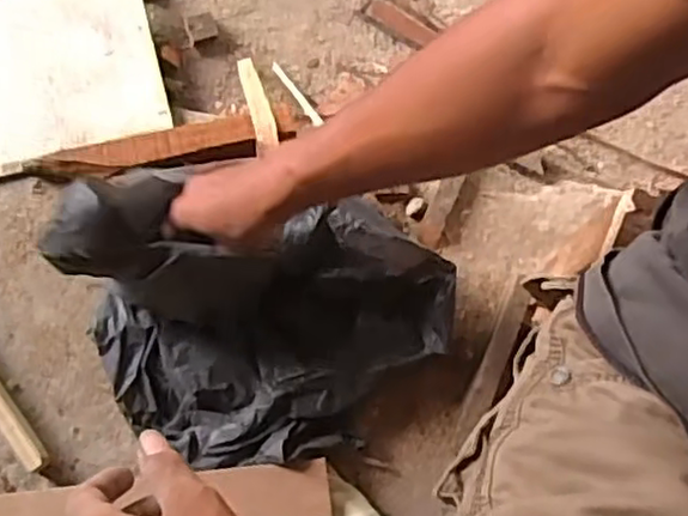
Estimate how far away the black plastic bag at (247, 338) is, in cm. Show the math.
Edge pixels: (49, 264), (453, 264)
True size ≈ 33.1 cm
Size in the image = 453 - 49 = 404 px
Focal length ≈ 780 px
Depth = focal length × true size / size in the image = 780 × 33.1 / 404 = 63.9 cm
